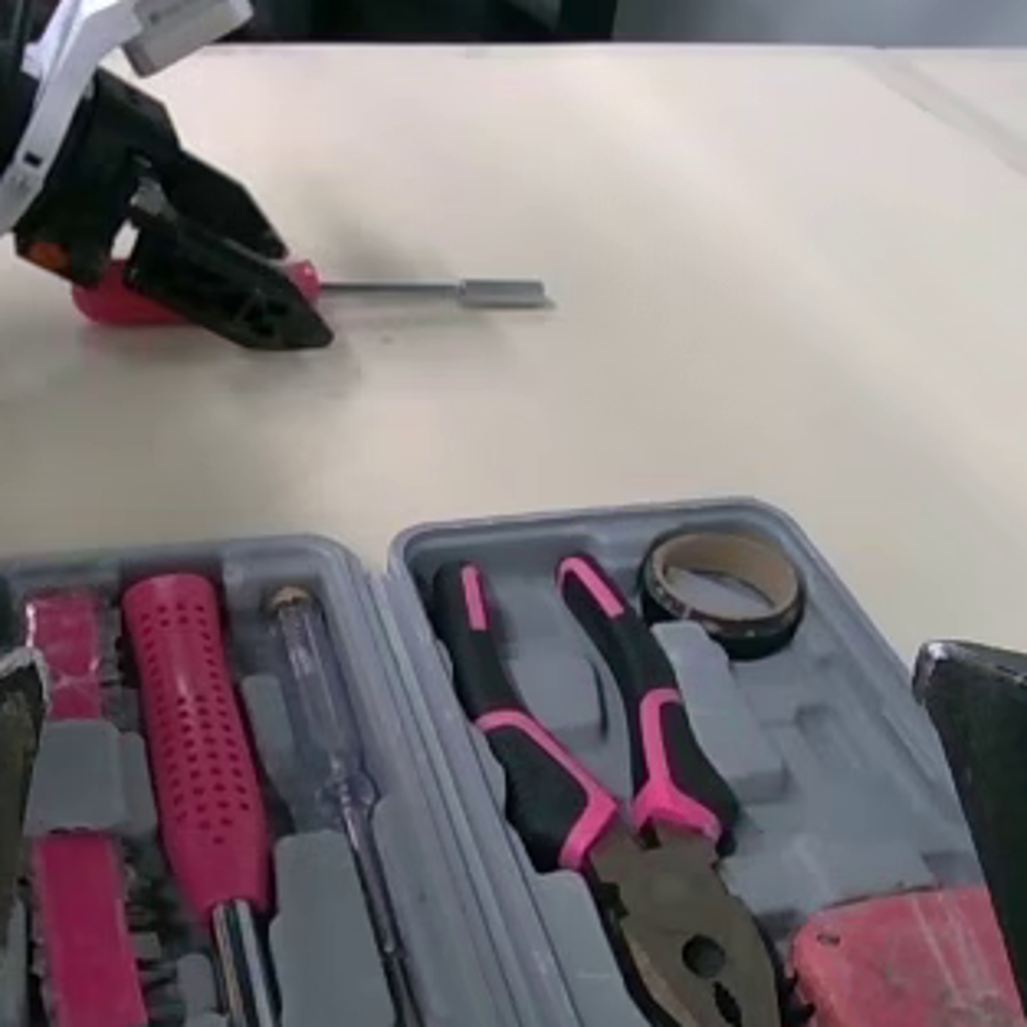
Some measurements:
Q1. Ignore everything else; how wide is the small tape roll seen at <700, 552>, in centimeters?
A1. 4 cm

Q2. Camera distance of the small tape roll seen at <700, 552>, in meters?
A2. 0.35 m

